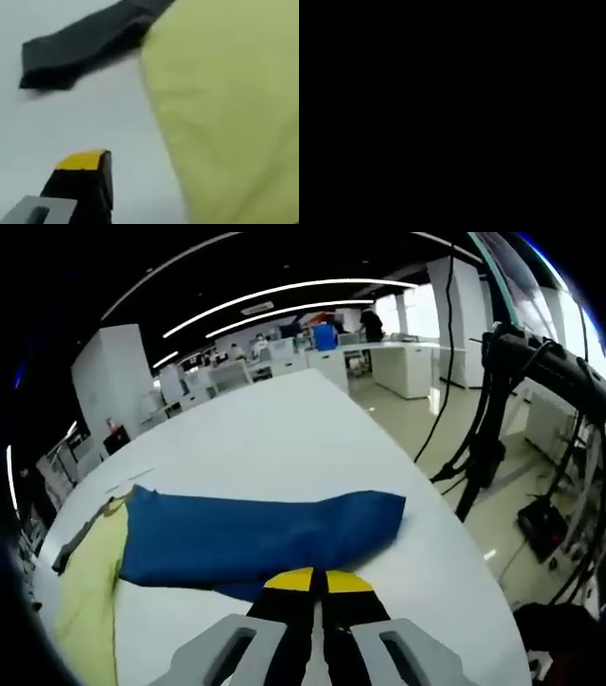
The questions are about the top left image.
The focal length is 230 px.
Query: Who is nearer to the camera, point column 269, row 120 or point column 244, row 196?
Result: Point column 244, row 196.
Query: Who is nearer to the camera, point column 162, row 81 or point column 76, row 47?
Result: Point column 162, row 81.
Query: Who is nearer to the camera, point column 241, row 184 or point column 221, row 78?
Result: Point column 241, row 184.
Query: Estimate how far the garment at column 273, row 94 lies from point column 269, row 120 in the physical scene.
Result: 1.3 in.
